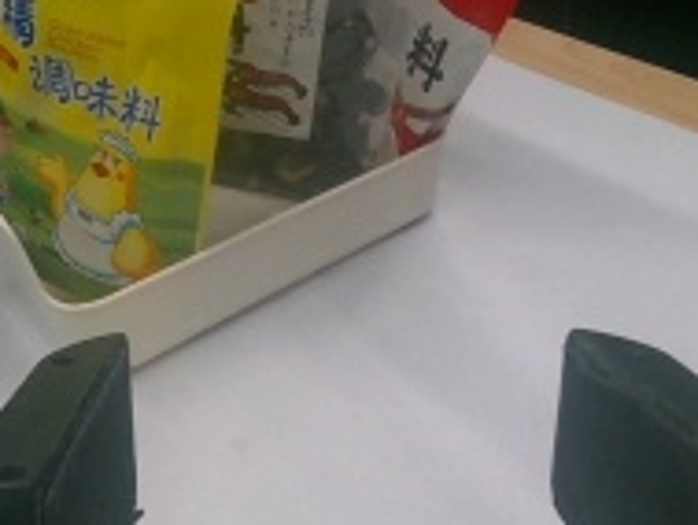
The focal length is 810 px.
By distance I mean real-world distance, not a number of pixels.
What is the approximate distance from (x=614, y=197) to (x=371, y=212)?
5.52 inches

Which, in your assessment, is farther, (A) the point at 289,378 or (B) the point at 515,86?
(B) the point at 515,86

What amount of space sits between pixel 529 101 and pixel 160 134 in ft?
1.018

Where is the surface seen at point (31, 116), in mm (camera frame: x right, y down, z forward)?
(-129, -59, 322)

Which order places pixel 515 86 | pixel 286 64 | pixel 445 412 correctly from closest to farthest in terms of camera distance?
pixel 445 412, pixel 286 64, pixel 515 86

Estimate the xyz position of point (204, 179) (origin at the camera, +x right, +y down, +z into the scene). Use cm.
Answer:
(-5.8, -3.3, 32.2)

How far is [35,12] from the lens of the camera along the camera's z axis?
29.6 centimetres

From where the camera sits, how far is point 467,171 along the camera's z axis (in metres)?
0.485

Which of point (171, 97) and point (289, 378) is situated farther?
point (289, 378)

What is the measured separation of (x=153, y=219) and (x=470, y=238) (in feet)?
0.574

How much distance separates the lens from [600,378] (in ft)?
0.295

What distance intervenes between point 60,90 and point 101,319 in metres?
0.094

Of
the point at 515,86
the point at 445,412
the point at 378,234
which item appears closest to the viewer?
the point at 445,412

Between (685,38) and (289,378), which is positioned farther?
(685,38)

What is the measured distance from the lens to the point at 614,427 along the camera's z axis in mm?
87

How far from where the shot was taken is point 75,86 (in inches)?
12.08

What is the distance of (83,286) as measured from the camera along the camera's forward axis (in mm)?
355

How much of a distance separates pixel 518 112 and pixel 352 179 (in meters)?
0.178

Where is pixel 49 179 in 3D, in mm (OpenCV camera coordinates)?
(-127, -35, 333)

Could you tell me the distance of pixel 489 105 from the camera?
1.794 feet

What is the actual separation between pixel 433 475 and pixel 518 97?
318 mm

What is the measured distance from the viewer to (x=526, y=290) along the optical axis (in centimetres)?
39.4

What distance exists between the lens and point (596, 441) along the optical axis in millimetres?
91
